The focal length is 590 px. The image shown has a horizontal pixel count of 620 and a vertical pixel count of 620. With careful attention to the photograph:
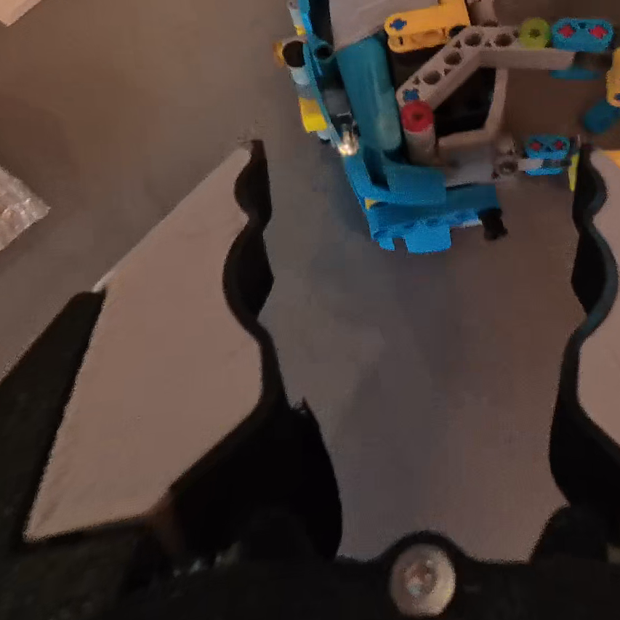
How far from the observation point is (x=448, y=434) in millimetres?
197

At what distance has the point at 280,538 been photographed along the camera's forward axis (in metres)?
0.07

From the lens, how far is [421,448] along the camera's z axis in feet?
0.65

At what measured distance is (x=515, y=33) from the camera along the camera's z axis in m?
0.14

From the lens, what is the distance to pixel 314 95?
0.17m
